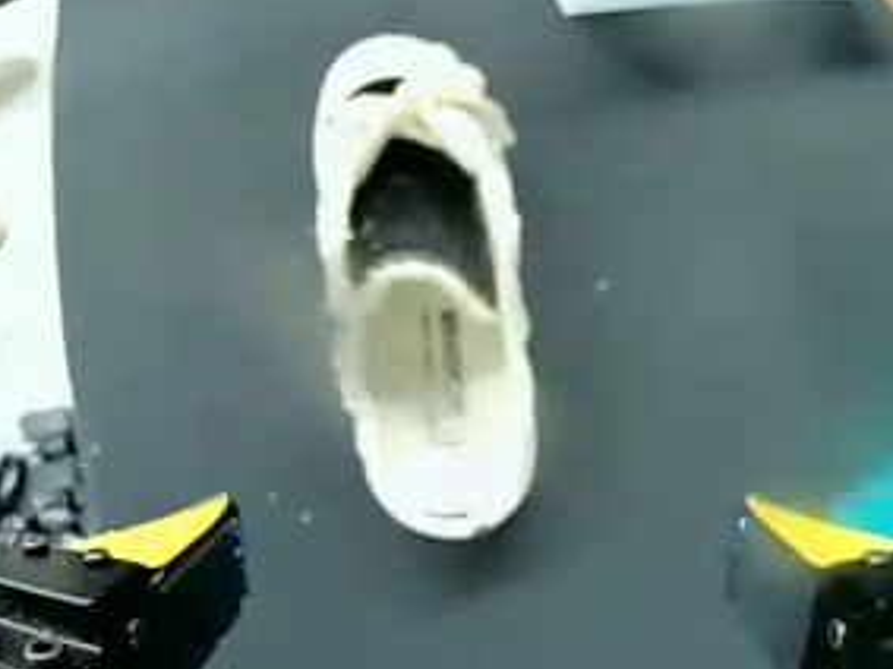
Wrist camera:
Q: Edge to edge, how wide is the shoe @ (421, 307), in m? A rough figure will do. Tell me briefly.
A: For the shoe @ (421, 307), the width is 0.08 m.
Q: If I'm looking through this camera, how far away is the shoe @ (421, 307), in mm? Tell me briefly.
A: Relative to the camera, the shoe @ (421, 307) sits at a depth of 307 mm.
